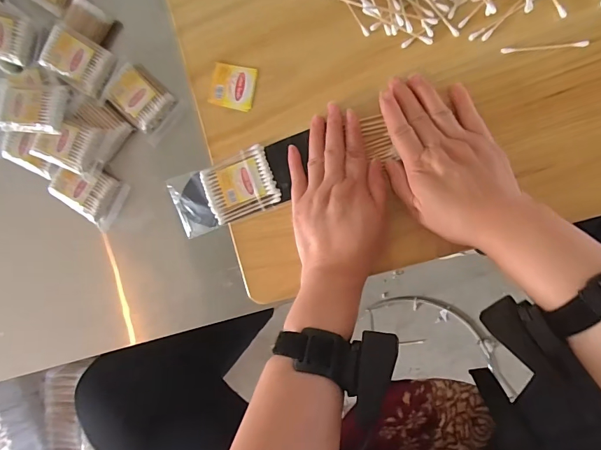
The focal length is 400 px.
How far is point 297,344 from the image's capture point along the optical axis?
0.320 metres

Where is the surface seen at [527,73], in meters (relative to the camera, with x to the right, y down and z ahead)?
(0.208, -0.139, 0.365)

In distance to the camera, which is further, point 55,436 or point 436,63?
point 55,436

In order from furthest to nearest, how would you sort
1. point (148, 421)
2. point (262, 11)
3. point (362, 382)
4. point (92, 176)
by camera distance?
point (148, 421) > point (92, 176) > point (262, 11) > point (362, 382)

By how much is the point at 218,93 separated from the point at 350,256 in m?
0.220

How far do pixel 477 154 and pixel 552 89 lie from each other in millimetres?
98

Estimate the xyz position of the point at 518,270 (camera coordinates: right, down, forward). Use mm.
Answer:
(171, 36, 311)

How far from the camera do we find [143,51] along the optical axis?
0.500 meters

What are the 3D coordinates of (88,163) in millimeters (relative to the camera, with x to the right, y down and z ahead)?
(-252, -73, 476)

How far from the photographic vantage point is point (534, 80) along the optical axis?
1.194ft

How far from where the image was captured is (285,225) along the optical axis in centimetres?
41.6

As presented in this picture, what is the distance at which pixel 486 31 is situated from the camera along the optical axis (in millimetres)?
370

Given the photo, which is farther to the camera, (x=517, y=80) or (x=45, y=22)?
(x=45, y=22)

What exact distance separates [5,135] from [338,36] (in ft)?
1.389

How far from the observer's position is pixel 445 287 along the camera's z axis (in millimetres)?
866

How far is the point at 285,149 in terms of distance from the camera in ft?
1.340

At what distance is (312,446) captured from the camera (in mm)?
289

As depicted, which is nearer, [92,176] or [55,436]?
[92,176]

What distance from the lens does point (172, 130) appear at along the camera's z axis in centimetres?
47.5

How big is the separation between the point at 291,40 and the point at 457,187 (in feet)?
0.730

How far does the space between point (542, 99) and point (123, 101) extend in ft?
1.473

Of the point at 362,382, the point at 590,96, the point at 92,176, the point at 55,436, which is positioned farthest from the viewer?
the point at 55,436
